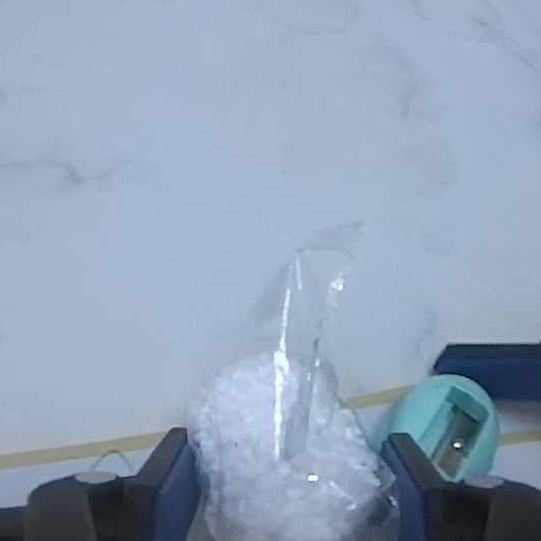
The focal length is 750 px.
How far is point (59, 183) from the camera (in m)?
0.227
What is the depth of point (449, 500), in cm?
11.1
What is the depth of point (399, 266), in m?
0.235
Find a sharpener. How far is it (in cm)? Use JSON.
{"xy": [447, 414], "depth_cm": 19.0}
